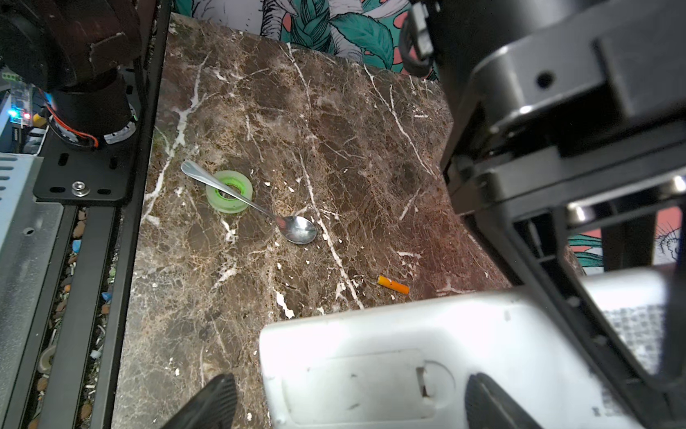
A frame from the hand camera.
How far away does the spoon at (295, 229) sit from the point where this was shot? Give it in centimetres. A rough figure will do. 33 cm.
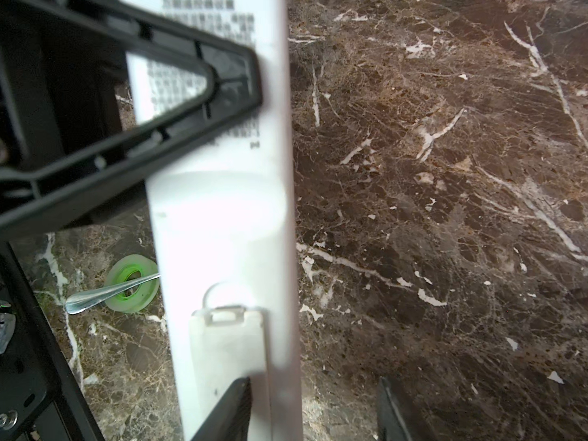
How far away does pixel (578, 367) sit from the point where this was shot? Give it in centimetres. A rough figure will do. 16 cm.
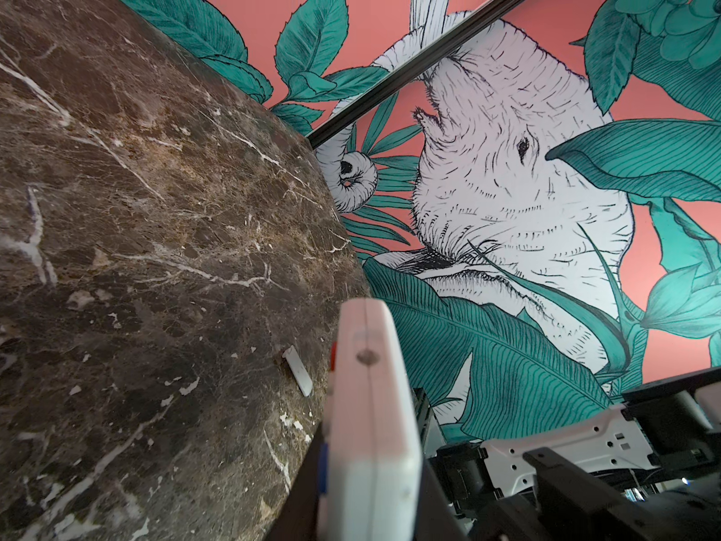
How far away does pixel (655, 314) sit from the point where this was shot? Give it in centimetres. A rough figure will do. 65 cm.
